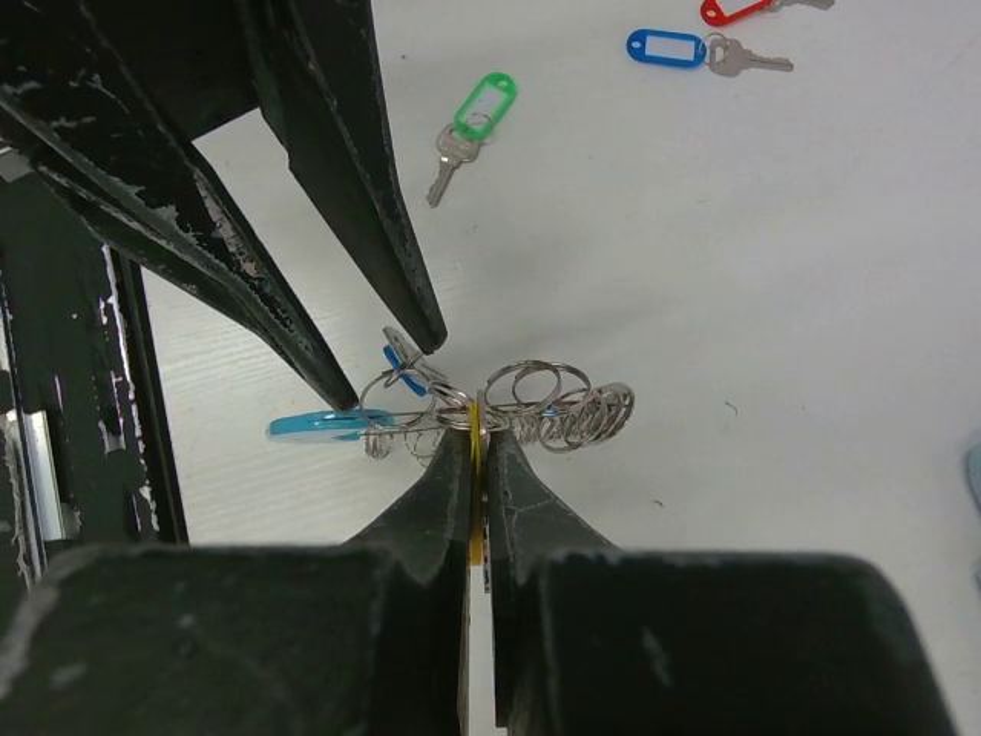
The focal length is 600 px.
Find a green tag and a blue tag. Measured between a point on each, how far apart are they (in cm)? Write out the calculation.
Green tag: at (479, 115), depth ~ 35.2 cm
Blue tag: at (649, 46), depth ~ 36.2 cm
Offset across the image ~ 11.4 cm
Depth offset = 36.2 - 35.2 = 1.0 cm
Total distance = sqrt(offset across the image**2 + depth offset**2) = sqrt(11.4**2 + 1.0**2) = 11.4 cm
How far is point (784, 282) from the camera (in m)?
0.35
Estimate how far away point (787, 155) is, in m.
0.36
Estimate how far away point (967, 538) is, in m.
0.33
